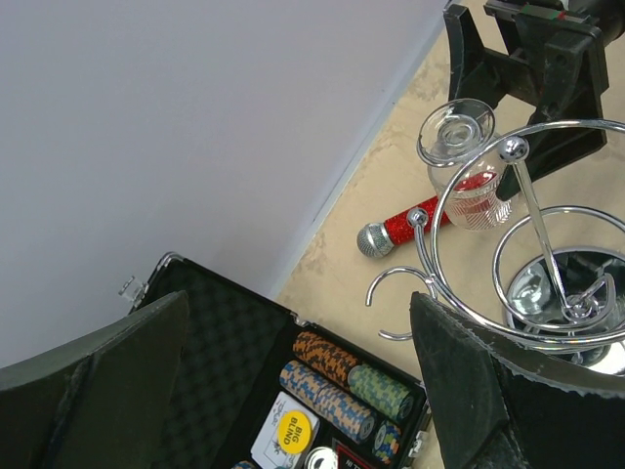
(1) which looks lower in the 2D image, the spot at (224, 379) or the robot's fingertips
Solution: the spot at (224, 379)
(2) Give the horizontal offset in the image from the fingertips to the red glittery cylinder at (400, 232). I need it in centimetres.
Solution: 12.1 cm to the right
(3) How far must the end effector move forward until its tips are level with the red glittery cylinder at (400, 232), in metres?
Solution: 0.268 m
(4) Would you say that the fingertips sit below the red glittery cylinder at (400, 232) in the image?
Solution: yes
